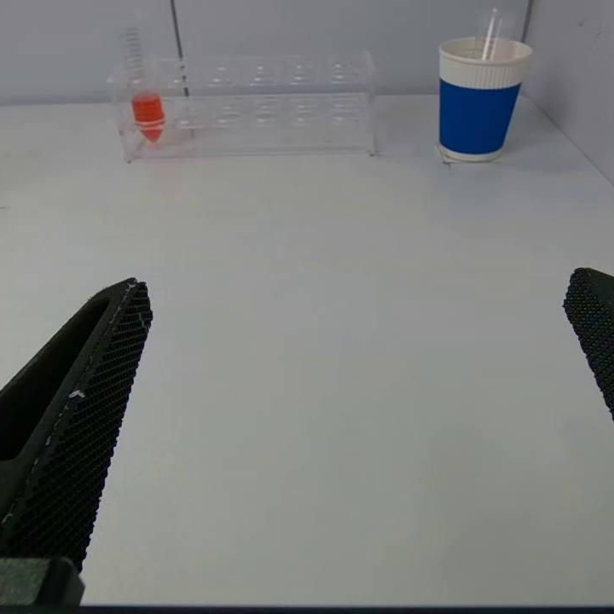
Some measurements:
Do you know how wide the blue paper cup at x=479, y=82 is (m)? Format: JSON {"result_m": 0.064}
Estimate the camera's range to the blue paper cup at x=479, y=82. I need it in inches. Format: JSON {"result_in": 17.8}
